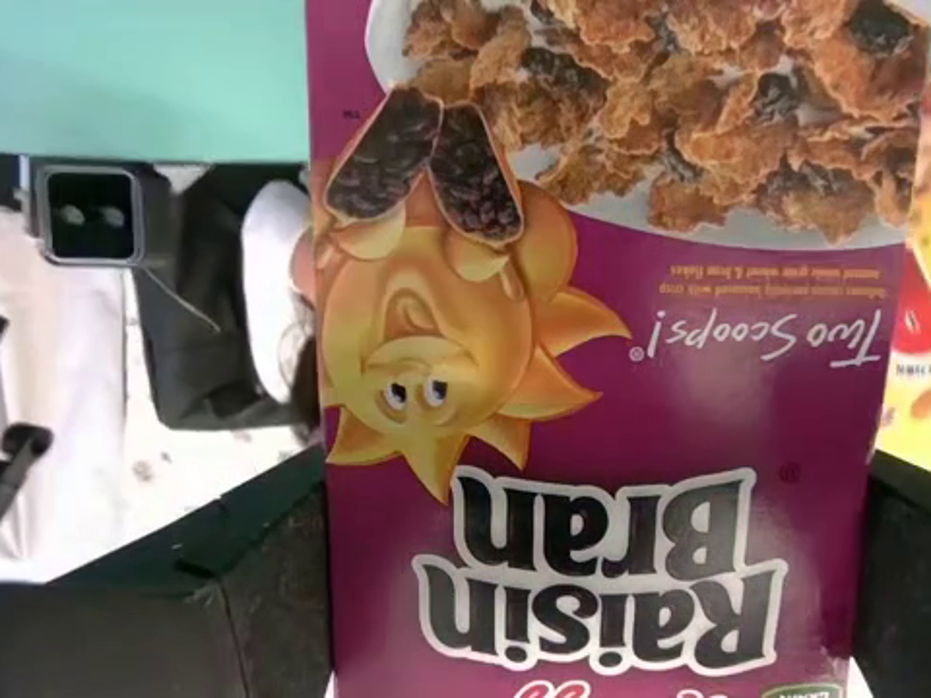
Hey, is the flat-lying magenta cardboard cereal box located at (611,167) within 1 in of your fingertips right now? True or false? False
